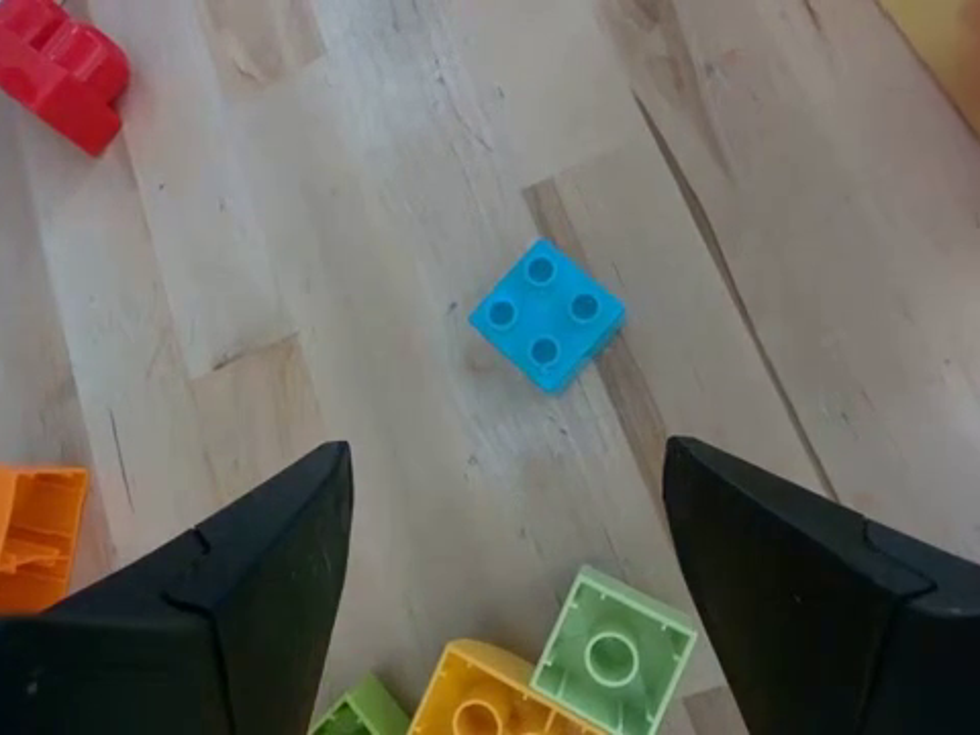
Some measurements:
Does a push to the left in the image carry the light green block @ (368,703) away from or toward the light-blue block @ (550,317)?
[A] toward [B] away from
B

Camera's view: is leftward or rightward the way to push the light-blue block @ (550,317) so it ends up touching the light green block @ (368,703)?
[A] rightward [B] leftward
B

